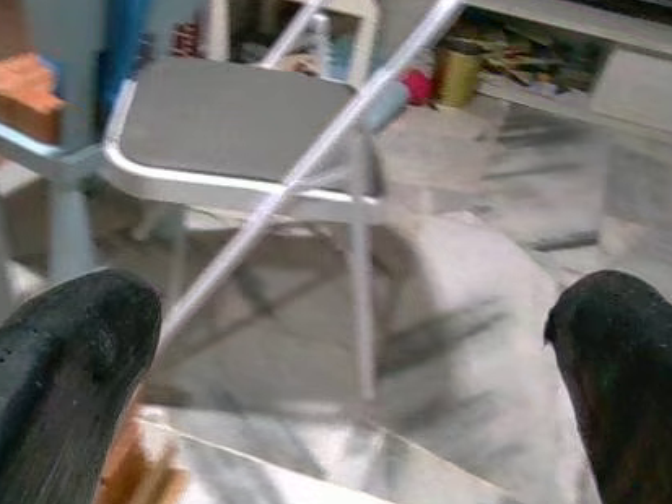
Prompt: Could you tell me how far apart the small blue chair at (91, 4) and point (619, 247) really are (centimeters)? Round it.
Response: 124 centimeters

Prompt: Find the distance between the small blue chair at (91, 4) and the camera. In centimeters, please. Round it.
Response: 87 centimeters

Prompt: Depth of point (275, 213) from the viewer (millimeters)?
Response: 812 millimeters

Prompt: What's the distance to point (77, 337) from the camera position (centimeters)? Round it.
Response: 8 centimeters

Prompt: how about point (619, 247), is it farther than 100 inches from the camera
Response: no

